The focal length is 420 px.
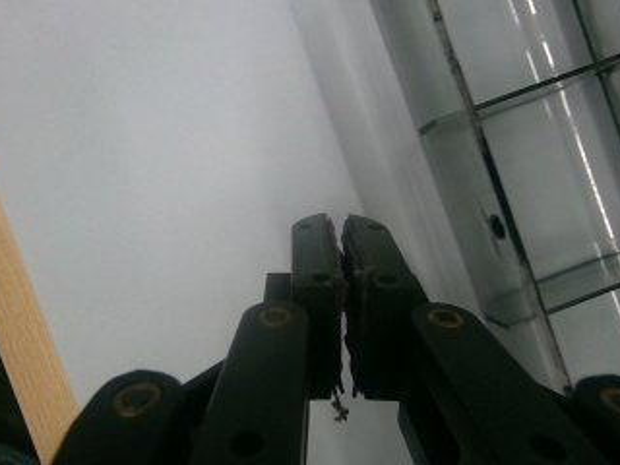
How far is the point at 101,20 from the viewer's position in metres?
0.132

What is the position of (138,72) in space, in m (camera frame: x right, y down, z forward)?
(-0.055, -0.052, 0.133)

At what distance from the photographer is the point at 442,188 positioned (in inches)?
5.47

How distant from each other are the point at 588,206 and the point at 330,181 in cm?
8.6

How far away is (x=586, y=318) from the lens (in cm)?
14.2

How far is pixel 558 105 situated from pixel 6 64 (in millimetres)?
179

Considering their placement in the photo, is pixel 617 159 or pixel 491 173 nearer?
pixel 491 173

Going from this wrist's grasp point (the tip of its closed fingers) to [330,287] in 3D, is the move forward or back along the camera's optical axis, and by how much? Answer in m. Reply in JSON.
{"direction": "back", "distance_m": 0.033}

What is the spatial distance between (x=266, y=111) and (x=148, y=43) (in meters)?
0.044

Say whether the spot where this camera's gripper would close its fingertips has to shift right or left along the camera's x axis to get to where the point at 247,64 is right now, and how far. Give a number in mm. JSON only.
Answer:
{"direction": "left", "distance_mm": 25}

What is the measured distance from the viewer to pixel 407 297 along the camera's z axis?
77 mm

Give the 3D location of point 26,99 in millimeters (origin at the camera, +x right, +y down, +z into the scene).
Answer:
(-91, -43, 131)

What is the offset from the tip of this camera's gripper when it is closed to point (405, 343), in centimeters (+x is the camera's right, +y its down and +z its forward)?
(1.3, 1.4, -3.6)

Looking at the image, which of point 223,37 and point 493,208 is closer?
point 493,208

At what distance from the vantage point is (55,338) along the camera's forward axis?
133 millimetres

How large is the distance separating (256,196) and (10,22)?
97mm

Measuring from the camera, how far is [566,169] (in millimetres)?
141

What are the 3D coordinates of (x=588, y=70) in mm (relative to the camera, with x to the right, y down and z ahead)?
(84, -49, 129)

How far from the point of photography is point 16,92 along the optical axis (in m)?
0.131

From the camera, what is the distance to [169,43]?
134 mm

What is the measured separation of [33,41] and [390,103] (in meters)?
0.117

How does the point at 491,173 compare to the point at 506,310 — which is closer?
the point at 491,173

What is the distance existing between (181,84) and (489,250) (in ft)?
0.373

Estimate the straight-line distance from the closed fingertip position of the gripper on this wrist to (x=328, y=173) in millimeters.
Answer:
36

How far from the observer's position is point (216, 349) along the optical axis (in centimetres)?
13.7
